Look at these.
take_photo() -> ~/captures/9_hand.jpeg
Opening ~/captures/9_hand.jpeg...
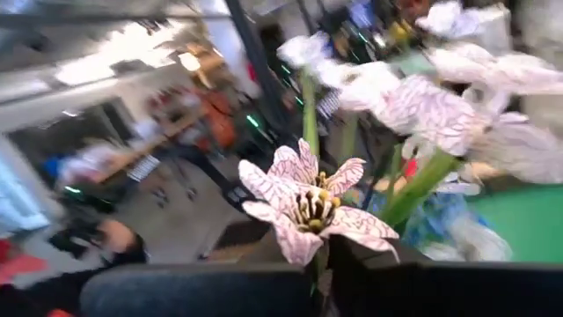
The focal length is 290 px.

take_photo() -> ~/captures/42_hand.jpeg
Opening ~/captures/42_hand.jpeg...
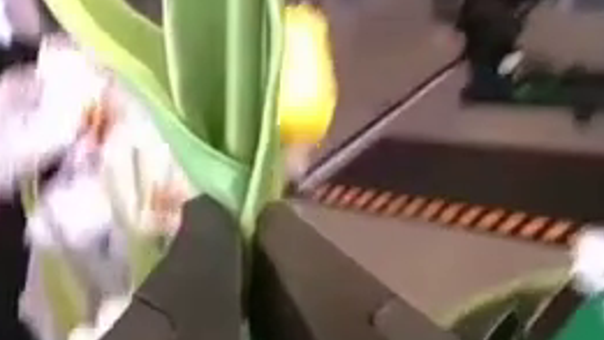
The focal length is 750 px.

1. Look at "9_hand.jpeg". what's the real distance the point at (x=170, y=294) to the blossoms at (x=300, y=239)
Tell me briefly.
Just about 36 millimeters.
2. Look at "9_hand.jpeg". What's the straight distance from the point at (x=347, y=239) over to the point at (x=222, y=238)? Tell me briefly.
2893 millimeters or so.
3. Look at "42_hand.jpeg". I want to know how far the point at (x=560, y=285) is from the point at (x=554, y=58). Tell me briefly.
Straight line: 432 millimeters.
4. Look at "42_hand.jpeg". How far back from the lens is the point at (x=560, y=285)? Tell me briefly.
The point at (x=560, y=285) sits about 613 millimeters away.
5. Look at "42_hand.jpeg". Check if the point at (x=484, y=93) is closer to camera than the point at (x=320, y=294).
No
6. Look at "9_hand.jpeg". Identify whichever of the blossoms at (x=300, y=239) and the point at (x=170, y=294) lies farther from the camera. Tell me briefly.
Farther: the blossoms at (x=300, y=239)
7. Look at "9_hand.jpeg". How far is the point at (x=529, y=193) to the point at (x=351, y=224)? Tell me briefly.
Close to 871 millimeters.
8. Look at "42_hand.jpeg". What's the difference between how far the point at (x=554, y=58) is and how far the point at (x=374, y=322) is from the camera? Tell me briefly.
The point at (x=554, y=58) sits 896 millimeters further back.
